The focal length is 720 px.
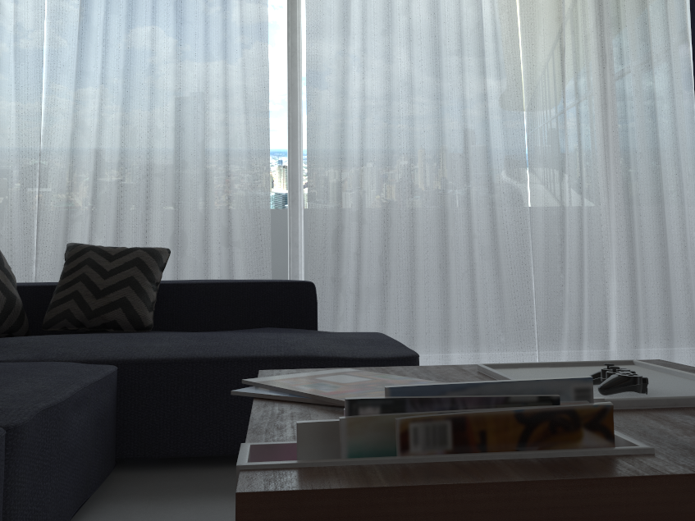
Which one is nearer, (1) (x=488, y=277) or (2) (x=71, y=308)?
(2) (x=71, y=308)

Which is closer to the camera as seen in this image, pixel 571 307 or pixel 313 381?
pixel 313 381

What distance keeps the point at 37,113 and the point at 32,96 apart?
0.09 meters

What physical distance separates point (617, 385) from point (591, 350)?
2.78 metres

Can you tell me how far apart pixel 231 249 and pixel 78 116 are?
981 mm

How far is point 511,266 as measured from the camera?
3.64 m

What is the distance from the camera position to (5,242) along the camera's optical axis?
344 centimetres

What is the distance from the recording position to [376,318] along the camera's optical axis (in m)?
3.55

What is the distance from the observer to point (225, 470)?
2.04 m

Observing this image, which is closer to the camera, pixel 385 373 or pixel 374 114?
pixel 385 373

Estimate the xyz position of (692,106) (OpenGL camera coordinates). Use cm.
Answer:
(179, 80, -372)

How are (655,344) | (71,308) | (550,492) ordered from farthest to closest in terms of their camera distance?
(655,344) → (71,308) → (550,492)

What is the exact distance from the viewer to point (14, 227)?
3466 millimetres

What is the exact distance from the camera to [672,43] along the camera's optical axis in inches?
149

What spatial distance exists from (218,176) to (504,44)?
1615 millimetres

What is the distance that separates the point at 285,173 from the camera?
368cm

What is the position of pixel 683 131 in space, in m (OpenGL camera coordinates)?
(1.76, 0.67, -3.76)

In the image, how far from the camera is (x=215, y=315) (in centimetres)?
288

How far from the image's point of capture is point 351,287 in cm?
355

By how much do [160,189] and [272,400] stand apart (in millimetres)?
2663

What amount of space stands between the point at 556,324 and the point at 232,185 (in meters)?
1.73

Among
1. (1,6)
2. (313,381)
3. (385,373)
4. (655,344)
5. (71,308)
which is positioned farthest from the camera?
(655,344)

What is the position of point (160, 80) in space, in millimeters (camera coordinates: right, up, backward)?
(-938, 897, -3545)
